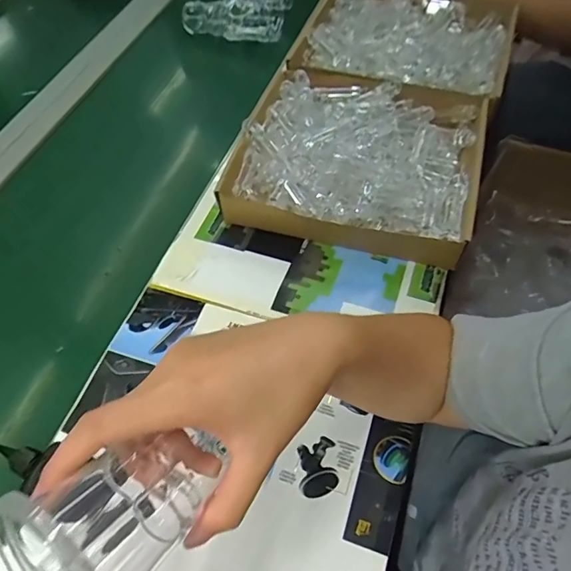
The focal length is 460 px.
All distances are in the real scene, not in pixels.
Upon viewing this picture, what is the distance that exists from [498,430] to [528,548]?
83 millimetres

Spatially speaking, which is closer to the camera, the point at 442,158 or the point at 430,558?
the point at 430,558

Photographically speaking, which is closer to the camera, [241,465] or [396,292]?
[241,465]

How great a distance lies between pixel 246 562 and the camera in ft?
1.290

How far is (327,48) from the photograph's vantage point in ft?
2.432

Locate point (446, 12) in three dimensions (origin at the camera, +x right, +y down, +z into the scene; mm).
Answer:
(269, -455, 765)

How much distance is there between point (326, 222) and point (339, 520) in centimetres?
30.9

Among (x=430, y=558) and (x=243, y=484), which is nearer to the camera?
(x=243, y=484)

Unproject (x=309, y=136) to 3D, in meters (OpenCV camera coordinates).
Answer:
(0.031, -0.194, 0.598)

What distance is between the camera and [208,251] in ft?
1.914

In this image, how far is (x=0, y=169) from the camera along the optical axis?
725mm

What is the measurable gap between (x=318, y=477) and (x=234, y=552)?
0.315 feet

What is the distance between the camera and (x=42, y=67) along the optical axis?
123.0 cm

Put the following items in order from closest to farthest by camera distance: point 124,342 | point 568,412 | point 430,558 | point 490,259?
point 568,412 → point 430,558 → point 124,342 → point 490,259

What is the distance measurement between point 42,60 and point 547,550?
1446 millimetres

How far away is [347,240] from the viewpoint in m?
0.549

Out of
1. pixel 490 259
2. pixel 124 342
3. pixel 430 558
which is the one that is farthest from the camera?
pixel 490 259

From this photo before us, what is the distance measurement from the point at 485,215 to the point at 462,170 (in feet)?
0.914

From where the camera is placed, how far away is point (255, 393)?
0.736 feet

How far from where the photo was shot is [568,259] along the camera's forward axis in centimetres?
80.9

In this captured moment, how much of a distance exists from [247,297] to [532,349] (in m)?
0.316

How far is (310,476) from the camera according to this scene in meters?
0.429

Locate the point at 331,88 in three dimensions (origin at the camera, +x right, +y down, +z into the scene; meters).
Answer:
(0.067, -0.292, 0.680)
